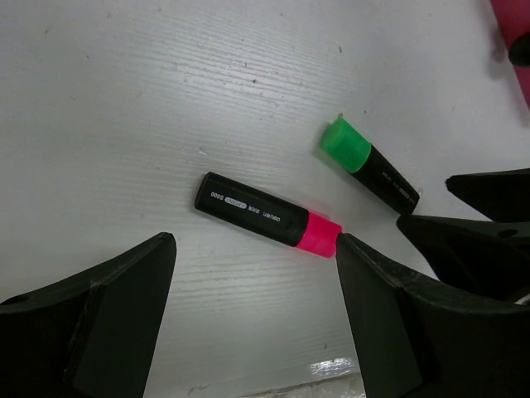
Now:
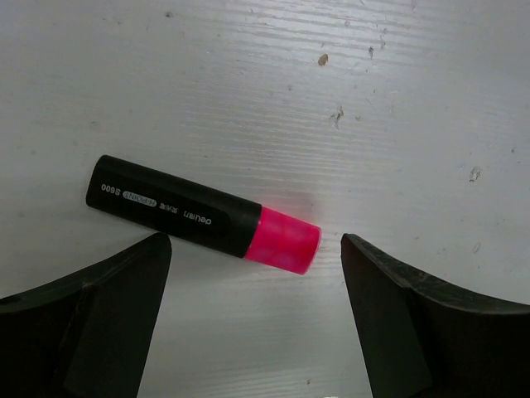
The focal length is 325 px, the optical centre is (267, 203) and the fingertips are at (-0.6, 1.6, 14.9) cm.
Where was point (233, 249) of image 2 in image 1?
[290, 240]
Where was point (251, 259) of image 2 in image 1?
[300, 247]
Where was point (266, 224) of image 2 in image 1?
[311, 222]
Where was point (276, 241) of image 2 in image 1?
[317, 234]
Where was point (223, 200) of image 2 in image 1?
[286, 205]
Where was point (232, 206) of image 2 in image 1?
[291, 210]
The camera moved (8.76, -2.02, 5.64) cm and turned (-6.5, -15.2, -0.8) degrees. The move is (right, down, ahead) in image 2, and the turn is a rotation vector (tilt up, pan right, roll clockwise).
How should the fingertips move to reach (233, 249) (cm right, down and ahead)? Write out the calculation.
Same point in image 1: (290, 240)
Lens distortion: small
Corrected for the turn = (290, 240) rotated by (6.5, 15.2, 0.8) degrees = (380, 205)
Disparity in x = 380 − 233 = 147 px
Pixels from centre = 380 − 267 = 113 px
Depth = (focal length × move right − pixels from centre × move ahead) / disparity = (325 × 8.76 − 113 × 5.64) / 147 = (2847 − 637.32) / 147 = 2209.68 / 147 = 15.0 cm
Right of the camera = (x − centre x) × depth / focal length = (233 − 267) × 15.0 / 325 = -1.6 cm
Down from the camera = (y − centre y) × depth / focal length = (249 − 203) × 15.0 / 325 = 2.1 cm
Offset = (right, down, depth) − fingertips = (-1.6, 2.1, 15.0) − (-0.6, 1.6, 14.9) = (-1.0, 0.5, 0.1) cm
If I closed now, would that point be between the fingertips? yes
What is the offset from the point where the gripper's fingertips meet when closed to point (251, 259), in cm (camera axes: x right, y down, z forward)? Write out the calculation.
Same point in image 1: (300, 247)
Lens distortion: small
Corrected for the turn = (300, 247) rotated by (6.5, 15.2, 0.8) degrees = (391, 212)
Disparity in x = 391 − 251 = 140 px
Pixels from centre = 391 − 267 = 124 px
Depth = (focal length × move right − pixels from centre × move ahead) / disparity = (325 × 8.76 − 124 × 5.64) / 140 = (2847 − 699.36) / 140 = 2147.64 / 140 = 15.3 cm
Right of the camera = (x − centre x) × depth / focal length = (251 − 267) × 15.3 / 325 = -0.8 cm
Down from the camera = (y − centre y) × depth / focal length = (259 − 203) × 15.3 / 325 = 2.6 cm
Offset = (right, down, depth) − fingertips = (-0.8, 2.6, 15.3) − (-0.6, 1.6, 14.9) = (-0.2, 1.0, 0.4) cm
If I closed now, would that point be between the fingertips? yes
